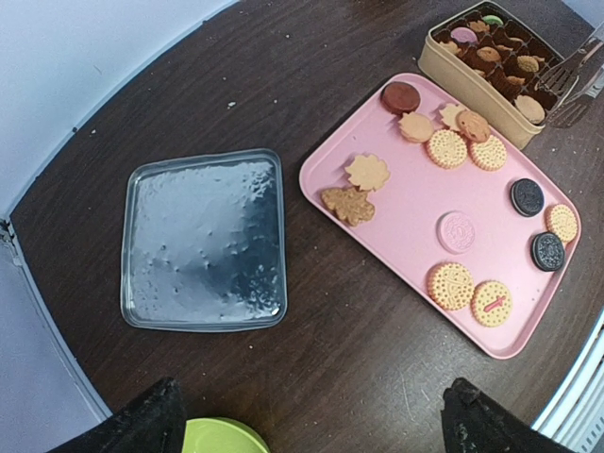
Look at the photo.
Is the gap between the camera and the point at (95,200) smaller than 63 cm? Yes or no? yes
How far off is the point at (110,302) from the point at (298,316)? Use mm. 218 mm
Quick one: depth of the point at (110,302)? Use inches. 12.2 in
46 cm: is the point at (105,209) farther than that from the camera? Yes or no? no
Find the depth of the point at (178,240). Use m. 0.321 m
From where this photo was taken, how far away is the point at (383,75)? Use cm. 36.6 cm
